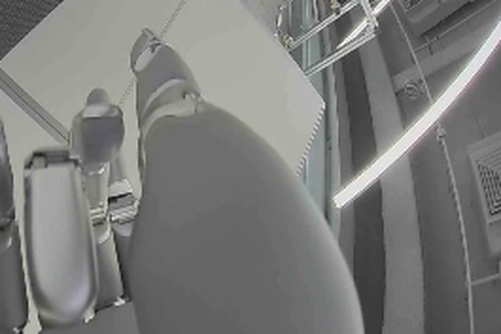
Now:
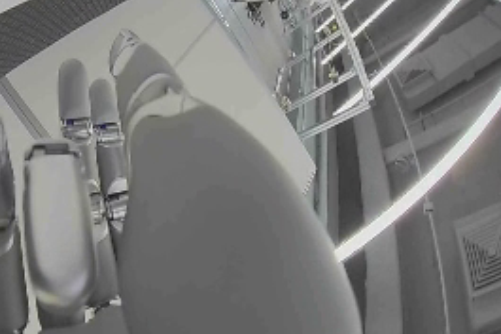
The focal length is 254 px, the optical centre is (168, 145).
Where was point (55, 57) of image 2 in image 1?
[48, 36]
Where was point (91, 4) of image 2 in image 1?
out of view
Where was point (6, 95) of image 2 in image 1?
[0, 82]
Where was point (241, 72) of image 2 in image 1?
[239, 16]
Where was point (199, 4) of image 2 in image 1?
out of view
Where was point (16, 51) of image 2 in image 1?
out of view
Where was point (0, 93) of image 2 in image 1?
out of view
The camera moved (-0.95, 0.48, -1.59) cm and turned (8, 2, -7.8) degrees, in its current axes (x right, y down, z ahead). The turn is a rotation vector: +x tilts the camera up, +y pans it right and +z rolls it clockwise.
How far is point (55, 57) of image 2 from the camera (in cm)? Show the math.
Match in image 1: (48, 36)
Lens distortion: too large to triangulate
Depth by eye ~ 99.5 cm
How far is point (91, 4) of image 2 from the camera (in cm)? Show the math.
Match in image 1: out of view, so can't triangulate
Depth by eye ~ 35.7 cm
